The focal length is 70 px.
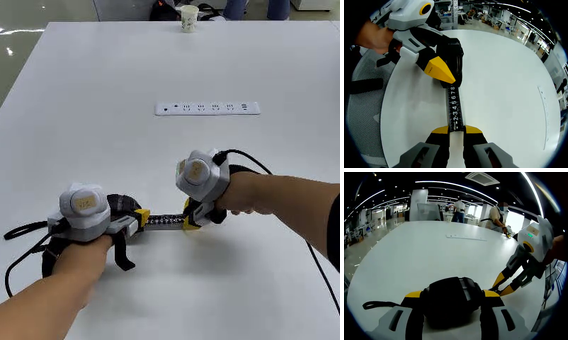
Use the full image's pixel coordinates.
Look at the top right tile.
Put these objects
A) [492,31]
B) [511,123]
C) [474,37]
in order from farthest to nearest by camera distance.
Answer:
1. [492,31]
2. [474,37]
3. [511,123]

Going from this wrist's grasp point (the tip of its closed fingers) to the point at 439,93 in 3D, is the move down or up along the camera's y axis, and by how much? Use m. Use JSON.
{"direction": "up", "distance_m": 0.053}

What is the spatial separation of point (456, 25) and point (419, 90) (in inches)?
38.40

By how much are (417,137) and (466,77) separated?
0.583 ft

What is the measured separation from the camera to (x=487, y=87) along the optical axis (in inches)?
6.50

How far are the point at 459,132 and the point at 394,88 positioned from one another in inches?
8.27

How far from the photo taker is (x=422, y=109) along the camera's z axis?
0.463ft

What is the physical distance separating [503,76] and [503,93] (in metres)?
0.055

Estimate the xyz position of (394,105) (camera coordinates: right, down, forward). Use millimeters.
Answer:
(-167, 43, 141)

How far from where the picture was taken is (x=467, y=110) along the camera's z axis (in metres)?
0.141

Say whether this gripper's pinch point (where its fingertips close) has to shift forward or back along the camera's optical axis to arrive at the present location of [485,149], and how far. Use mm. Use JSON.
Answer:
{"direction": "back", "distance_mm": 81}

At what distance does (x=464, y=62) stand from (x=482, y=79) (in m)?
0.070

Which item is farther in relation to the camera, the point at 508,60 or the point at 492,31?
the point at 492,31

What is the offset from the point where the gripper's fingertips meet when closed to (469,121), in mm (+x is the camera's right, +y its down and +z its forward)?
(20, 0, 6)

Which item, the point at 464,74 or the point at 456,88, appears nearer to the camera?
the point at 456,88

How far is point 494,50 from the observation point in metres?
0.240

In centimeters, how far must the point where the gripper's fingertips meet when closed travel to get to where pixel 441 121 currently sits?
3.5

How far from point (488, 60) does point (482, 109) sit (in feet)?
0.499

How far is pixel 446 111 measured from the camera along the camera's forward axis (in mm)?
140

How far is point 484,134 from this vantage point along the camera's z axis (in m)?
0.118

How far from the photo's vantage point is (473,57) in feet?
0.691

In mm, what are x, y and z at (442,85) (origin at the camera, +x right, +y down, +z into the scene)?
(-32, -7, 157)

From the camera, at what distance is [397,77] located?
0.599 feet

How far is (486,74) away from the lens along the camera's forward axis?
18.1 cm

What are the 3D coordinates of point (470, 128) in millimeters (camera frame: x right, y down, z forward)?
(18, 55, 92)

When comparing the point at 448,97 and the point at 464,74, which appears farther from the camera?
the point at 464,74

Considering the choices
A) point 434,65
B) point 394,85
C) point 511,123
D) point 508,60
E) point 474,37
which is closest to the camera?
point 434,65
